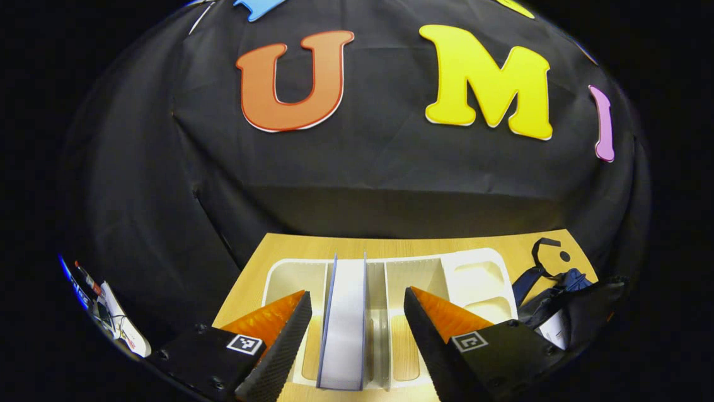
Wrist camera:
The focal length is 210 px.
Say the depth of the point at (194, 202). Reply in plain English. 52.5 cm.
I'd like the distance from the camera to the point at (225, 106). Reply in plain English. It's about 39.0 cm away.
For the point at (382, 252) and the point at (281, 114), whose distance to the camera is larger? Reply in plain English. The more distant is the point at (382, 252).
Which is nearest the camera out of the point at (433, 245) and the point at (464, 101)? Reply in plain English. Looks like the point at (464, 101).
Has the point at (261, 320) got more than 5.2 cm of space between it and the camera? yes
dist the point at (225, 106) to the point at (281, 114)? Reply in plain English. Close to 18.4 cm.
